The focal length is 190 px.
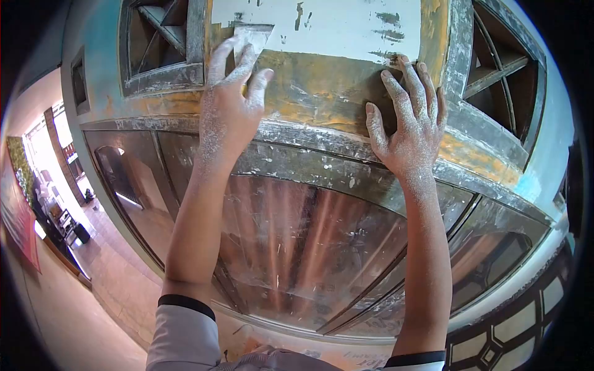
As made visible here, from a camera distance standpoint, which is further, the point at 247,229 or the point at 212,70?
the point at 247,229

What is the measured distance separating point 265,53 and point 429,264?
378 mm

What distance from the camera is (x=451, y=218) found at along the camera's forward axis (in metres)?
0.305

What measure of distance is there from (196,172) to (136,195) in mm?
3991

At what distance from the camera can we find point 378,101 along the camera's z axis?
219 mm

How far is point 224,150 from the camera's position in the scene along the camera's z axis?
0.204 m

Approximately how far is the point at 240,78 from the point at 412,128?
0.209m

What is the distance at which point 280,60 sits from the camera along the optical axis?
21.8 cm

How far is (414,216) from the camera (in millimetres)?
231

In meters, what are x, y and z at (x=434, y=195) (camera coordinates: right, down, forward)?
(0.207, 0.009, 0.215)

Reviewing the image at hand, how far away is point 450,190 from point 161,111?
0.612 meters

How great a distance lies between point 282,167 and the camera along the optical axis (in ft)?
1.132

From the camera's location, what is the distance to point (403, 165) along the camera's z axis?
221 mm

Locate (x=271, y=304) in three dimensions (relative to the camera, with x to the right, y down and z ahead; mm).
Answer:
(-167, 1055, 1493)

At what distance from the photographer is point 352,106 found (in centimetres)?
23.4

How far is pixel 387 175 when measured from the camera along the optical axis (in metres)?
0.299

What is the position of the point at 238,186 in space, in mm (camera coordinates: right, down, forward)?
(-194, -9, 706)

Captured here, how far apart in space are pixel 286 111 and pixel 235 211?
0.623 meters

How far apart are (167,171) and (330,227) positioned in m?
0.568
